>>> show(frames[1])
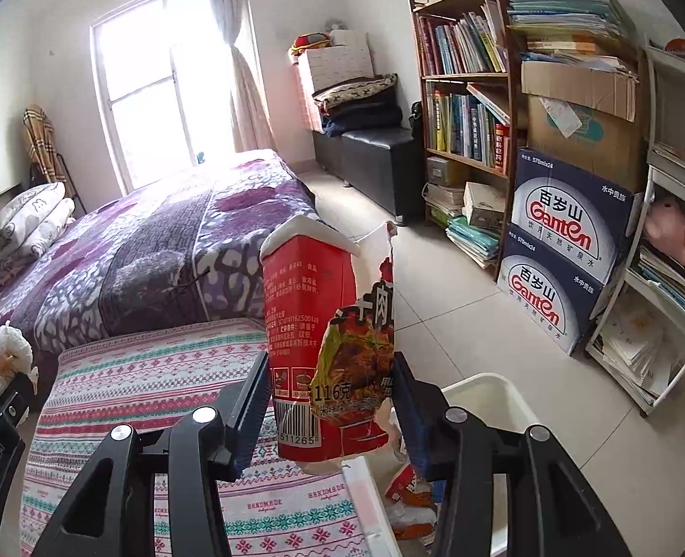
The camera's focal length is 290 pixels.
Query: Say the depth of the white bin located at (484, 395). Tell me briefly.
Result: The depth is 34.8 cm.
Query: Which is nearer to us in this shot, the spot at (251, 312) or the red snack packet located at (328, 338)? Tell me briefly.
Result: The red snack packet located at (328, 338) sits closer.
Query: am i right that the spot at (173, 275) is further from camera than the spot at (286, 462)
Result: Yes.
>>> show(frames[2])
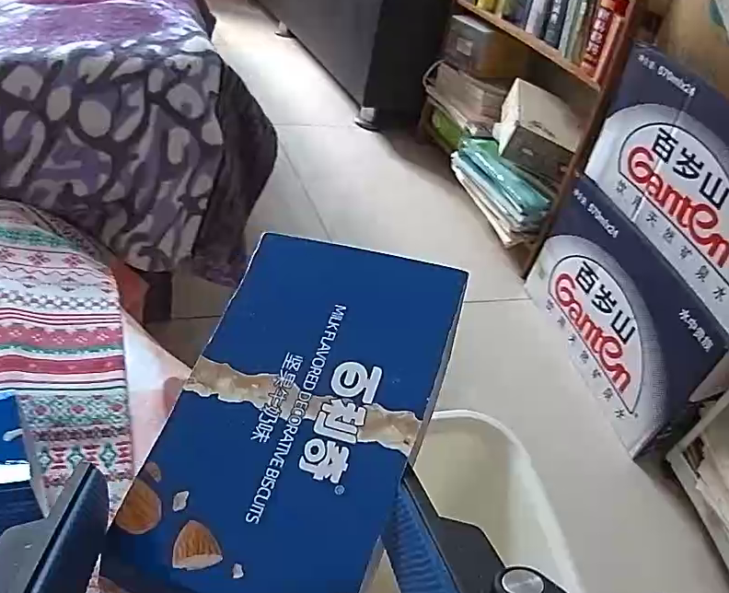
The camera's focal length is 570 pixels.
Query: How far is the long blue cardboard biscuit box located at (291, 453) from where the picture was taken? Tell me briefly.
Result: Estimated at 10.9 cm.
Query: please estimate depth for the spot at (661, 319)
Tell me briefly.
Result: About 69.1 cm from the camera.
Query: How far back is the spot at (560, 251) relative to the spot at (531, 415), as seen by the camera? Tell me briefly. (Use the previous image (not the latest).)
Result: Depth difference is 31.8 cm.
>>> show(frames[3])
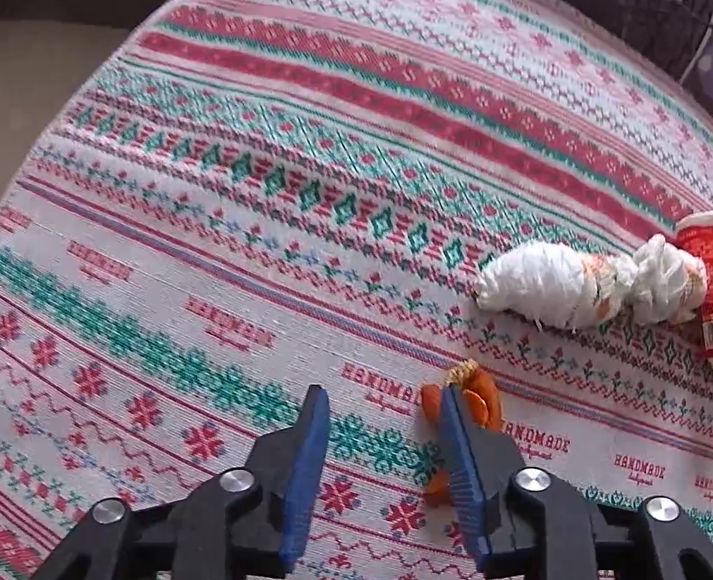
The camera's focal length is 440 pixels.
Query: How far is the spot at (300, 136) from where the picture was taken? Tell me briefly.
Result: Its depth is about 20.2 cm.
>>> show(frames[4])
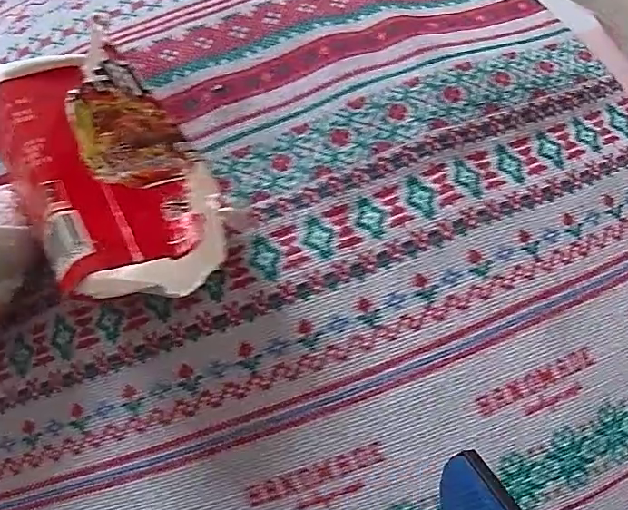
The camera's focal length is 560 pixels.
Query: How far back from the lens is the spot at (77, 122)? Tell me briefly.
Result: It's about 13.6 cm away.
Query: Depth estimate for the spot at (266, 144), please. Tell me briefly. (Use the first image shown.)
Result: The spot at (266, 144) sits about 215.1 cm away.
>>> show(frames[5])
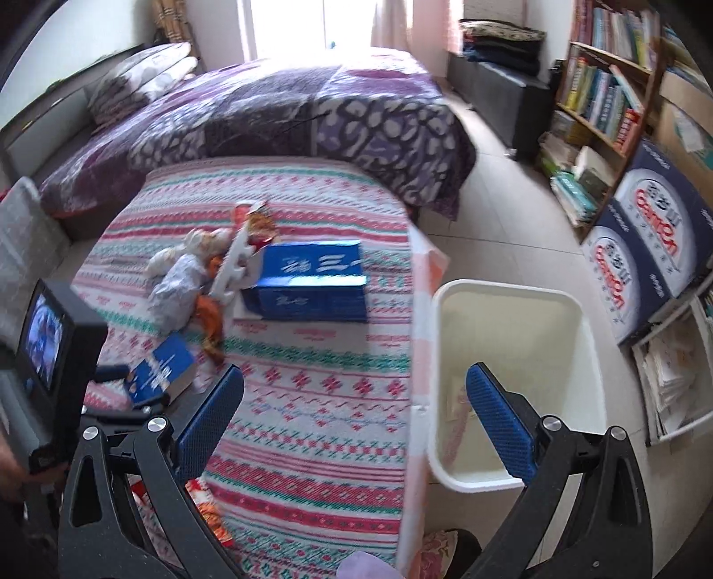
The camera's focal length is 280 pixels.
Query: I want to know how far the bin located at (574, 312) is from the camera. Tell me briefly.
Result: It's about 27.5 cm away.
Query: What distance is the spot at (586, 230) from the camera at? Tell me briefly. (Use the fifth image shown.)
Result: That's 66.2 cm.
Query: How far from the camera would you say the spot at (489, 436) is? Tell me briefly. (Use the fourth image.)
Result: I'd say 14.8 cm.
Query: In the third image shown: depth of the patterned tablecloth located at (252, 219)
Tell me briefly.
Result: It's about 18.7 cm away.
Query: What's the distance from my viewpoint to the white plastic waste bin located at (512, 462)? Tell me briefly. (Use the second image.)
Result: It's 35.2 cm away.
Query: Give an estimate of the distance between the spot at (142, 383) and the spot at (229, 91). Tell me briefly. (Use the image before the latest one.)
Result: It's about 10.8 cm.
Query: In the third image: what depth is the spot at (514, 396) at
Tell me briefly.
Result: Somewhere near 17.9 cm.
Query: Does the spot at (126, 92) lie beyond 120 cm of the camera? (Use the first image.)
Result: Yes.
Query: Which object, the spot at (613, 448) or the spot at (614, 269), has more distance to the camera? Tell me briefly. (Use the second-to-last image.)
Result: Looks like the spot at (614, 269).
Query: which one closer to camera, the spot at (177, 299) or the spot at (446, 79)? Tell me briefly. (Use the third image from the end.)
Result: I'd say the spot at (177, 299).
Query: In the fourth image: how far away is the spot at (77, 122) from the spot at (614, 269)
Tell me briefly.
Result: 16.8 cm
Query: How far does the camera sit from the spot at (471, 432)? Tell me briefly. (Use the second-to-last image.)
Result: About 14.9 cm from the camera.
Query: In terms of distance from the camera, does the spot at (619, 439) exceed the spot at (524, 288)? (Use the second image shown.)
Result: No.
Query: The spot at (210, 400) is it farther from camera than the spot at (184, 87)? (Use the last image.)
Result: No.
